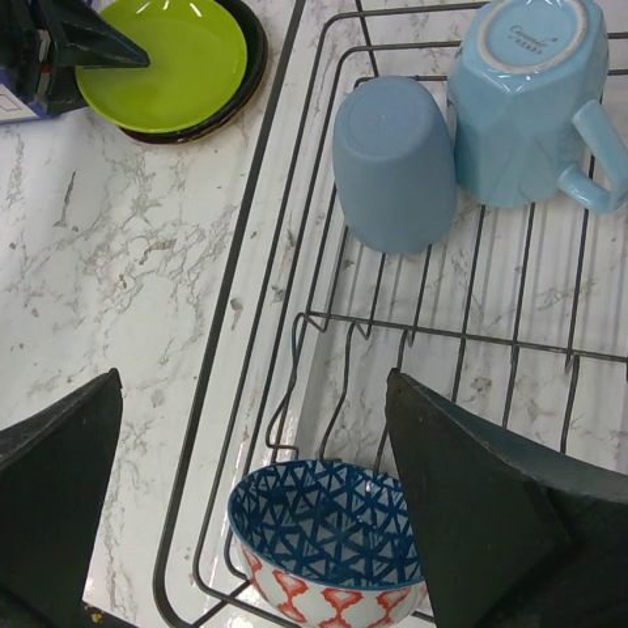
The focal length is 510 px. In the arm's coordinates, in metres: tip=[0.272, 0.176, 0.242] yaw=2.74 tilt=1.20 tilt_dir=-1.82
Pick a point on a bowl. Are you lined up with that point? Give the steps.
Bowl: pixel (321, 526)
Going straight down, the gripper lands at: (376, 436)
Error right in the image ≈ -0.034 m
Error up in the image ≈ -0.056 m
Image right, in the arm's axes = (cos(yaw), sin(yaw)) = (cos(2.74), sin(2.74)) = (-0.920, 0.391)
Image up, in the arm's axes = (-sin(yaw), cos(yaw)) = (-0.391, -0.920)
Move = error right × image right + error up × image up = -0.034 × (-0.920, 0.391) + (-0.056) × (-0.391, -0.920) = (0.053, 0.038) m
Goal = tip + move = (0.272, 0.176) + (0.053, 0.038) = (0.325, 0.214) m
Length of the move = √(0.053² + 0.038²) = 0.065 m
Lined up (within 0.02 m)? 0.065 ≥ 0.02, so no
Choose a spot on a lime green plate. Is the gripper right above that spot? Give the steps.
Lime green plate: pixel (192, 42)
Going straight down, the gripper lands at: (376, 436)
Error right in the image ≈ -0.133 m
Error up in the image ≈ 0.356 m
Image right, in the arm's axes = (cos(yaw), sin(yaw)) = (cos(2.74), sin(2.74)) = (-0.920, 0.391)
Image up, in the arm's axes = (-sin(yaw), cos(yaw)) = (-0.391, -0.920)
Move = error right × image right + error up × image up = -0.133 × (-0.920, 0.391) + 0.356 × (-0.391, -0.920) = (-0.017, -0.380) m
Goal = tip + move = (0.272, 0.176) + (-0.017, -0.380) = (0.255, -0.204) m
Length of the move = √((-0.017)² + (-0.380)²) = 0.380 m
Lined up (within 0.02 m)? 0.380 ≥ 0.02, so no
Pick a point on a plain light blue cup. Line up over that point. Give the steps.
Plain light blue cup: pixel (394, 149)
Going straight down, the gripper lands at: (376, 436)
Error right in the image ≈ 0.040 m
Error up in the image ≈ 0.133 m
Image right, in the arm's axes = (cos(yaw), sin(yaw)) = (cos(2.74), sin(2.74)) = (-0.920, 0.391)
Image up, in the arm's axes = (-sin(yaw), cos(yaw)) = (-0.391, -0.920)
Move = error right × image right + error up × image up = 0.040 × (-0.920, 0.391) + 0.133 × (-0.391, -0.920) = (-0.089, -0.107) m
Goal = tip + move = (0.272, 0.176) + (-0.089, -0.107) = (0.183, 0.069) m
Length of the move = √((-0.089)² + (-0.107)²) = 0.139 m
Lined up to begin with (within 0.02 m)? 0.139 ≥ 0.02, so no
